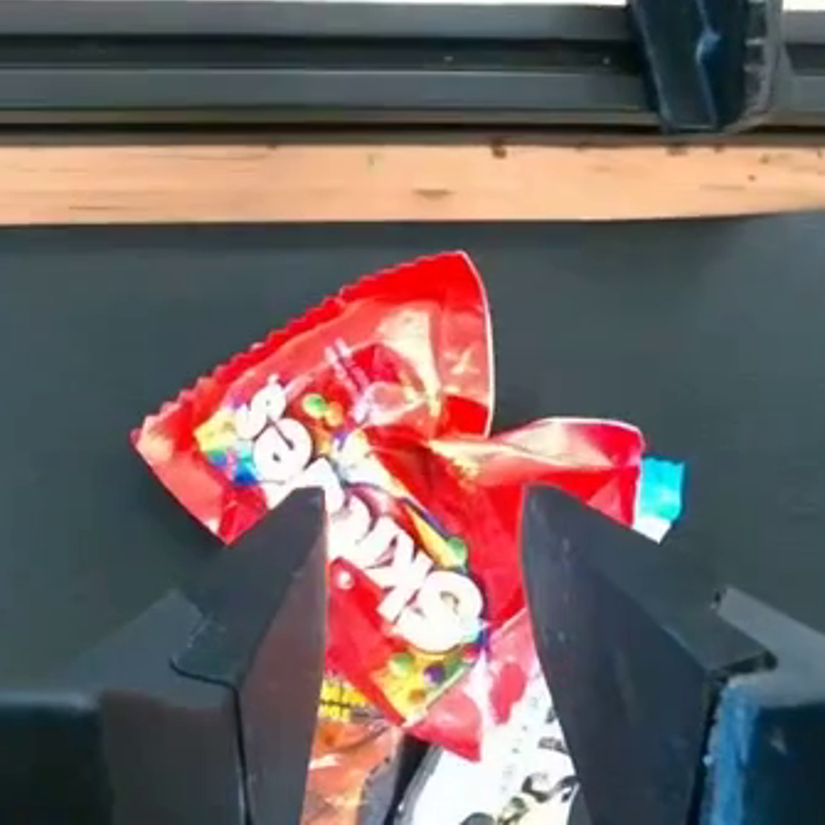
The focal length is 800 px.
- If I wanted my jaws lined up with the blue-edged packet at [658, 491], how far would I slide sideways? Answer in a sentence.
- Taken left-right from the claw, the blue-edged packet at [658, 491] is located 0.045m right.
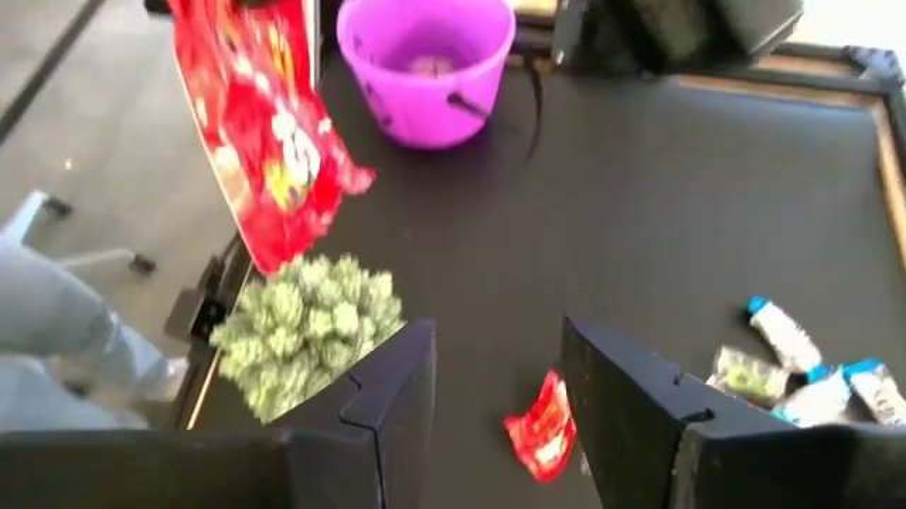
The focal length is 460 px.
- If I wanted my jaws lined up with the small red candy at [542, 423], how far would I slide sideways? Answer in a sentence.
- Taken left-right from the claw, the small red candy at [542, 423] is located 0.063m right.
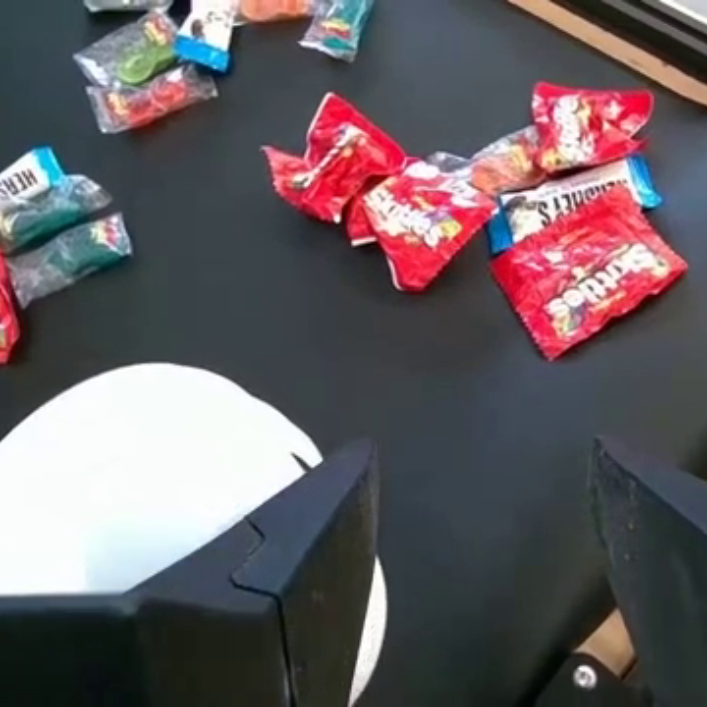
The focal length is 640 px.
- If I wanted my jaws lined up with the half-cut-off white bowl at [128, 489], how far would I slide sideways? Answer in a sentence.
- Taken left-right from the claw, the half-cut-off white bowl at [128, 489] is located 0.138m left.
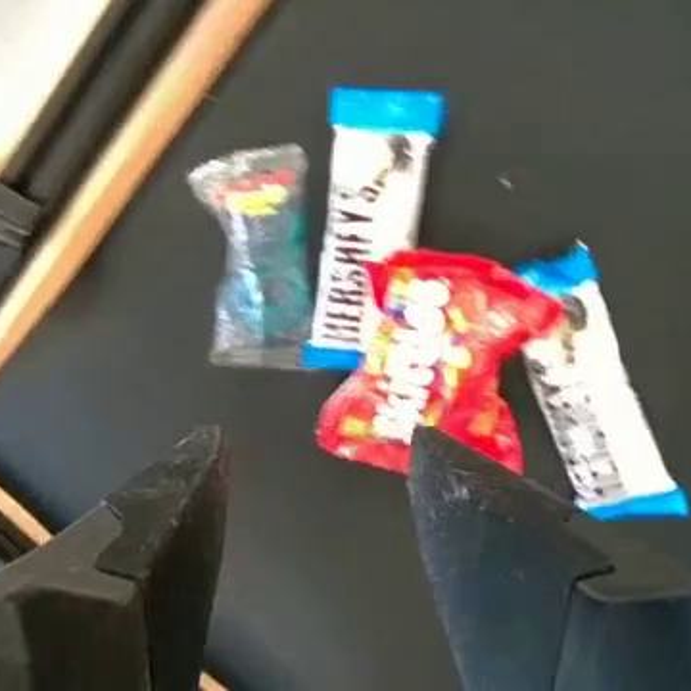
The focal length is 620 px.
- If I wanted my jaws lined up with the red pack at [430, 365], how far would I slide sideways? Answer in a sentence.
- Taken left-right from the claw, the red pack at [430, 365] is located 0.040m right.
